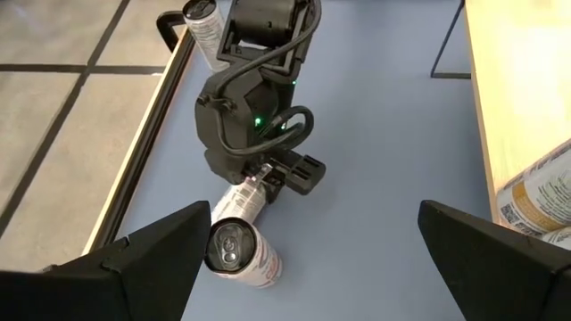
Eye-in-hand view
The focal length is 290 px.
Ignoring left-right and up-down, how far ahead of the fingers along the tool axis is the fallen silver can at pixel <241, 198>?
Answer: 24.5 cm
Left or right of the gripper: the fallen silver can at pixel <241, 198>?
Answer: left
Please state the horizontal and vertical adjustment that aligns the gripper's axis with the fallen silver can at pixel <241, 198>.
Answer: left 7.3 cm / down 11.7 cm
